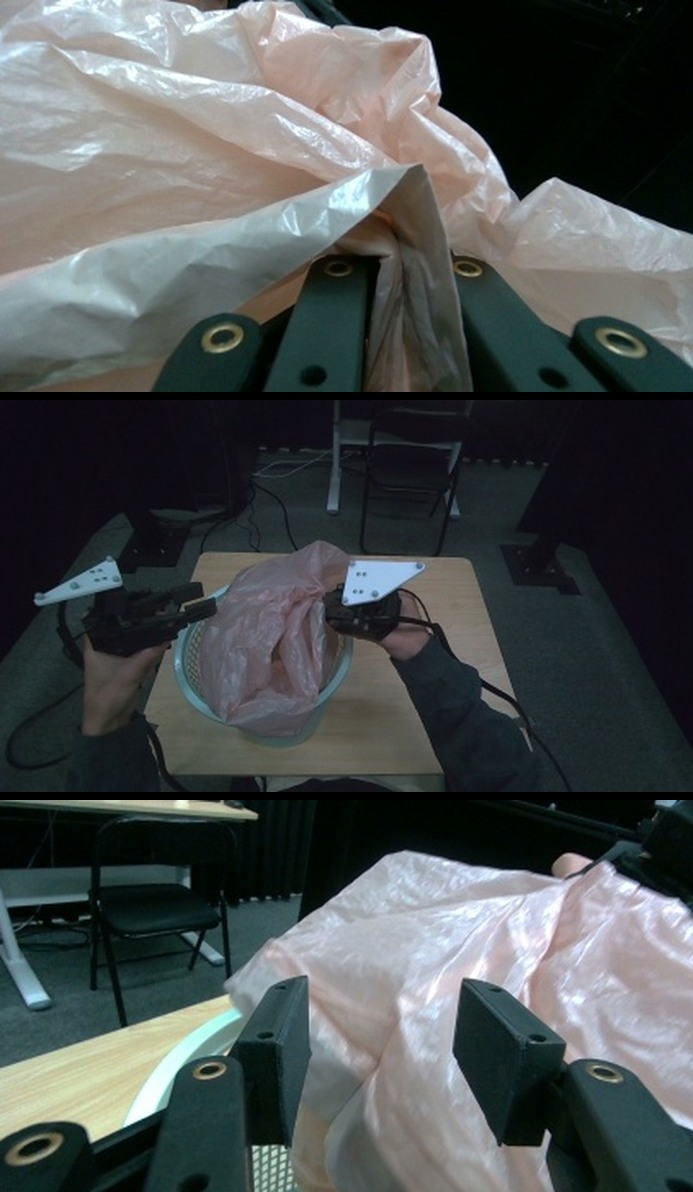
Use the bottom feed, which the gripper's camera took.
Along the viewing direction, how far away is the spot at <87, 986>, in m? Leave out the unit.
1.61
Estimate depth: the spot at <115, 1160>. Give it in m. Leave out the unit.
0.06
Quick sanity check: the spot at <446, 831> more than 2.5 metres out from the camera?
no
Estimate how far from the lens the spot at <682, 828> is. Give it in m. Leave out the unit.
0.19
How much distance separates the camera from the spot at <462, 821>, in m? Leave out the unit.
1.31
